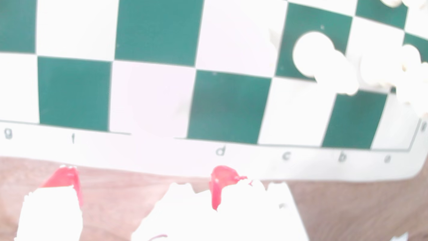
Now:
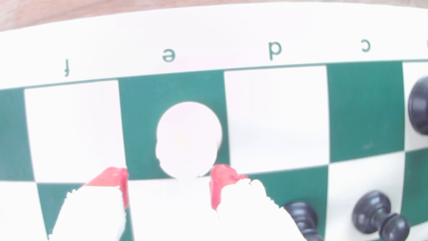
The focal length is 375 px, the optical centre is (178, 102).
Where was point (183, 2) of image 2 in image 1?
out of view
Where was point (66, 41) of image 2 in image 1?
out of view
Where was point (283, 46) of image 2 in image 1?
out of view
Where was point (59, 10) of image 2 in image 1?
out of view
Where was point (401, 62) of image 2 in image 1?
out of view
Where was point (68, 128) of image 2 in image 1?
out of view
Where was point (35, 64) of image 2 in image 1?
out of view
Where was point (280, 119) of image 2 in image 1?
out of view
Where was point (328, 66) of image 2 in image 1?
out of view
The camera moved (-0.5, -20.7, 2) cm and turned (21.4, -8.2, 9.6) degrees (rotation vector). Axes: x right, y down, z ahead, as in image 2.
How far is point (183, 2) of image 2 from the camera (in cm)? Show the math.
Match in image 1: out of view, so can't triangulate
Estimated depth ≈ 12.8 cm
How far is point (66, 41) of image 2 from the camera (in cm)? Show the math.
Match in image 1: out of view, so can't triangulate
Estimated depth ≈ 13.1 cm
